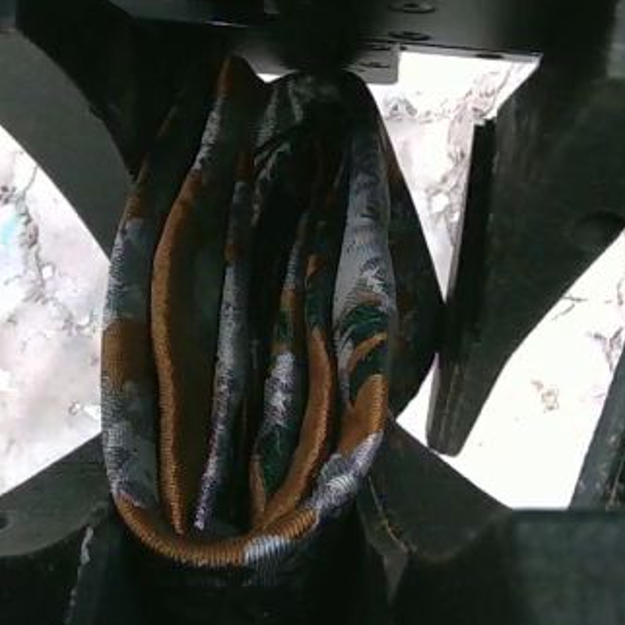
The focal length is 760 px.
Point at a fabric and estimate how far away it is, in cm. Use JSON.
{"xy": [276, 299], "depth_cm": 11.8}
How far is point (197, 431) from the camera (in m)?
0.093
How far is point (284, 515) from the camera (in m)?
0.078
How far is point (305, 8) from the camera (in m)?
0.106
